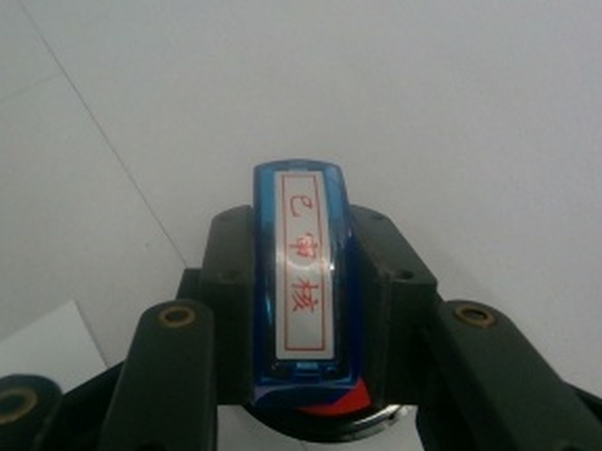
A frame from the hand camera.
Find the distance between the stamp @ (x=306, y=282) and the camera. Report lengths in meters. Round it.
approximately 0.09 m
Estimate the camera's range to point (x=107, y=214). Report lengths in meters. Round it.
approximately 0.16 m
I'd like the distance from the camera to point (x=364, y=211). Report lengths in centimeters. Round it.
approximately 11 cm
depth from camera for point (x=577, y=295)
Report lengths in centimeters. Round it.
approximately 16 cm
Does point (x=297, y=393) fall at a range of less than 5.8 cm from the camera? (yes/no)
no
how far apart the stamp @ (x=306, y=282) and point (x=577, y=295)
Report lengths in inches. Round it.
approximately 5 in
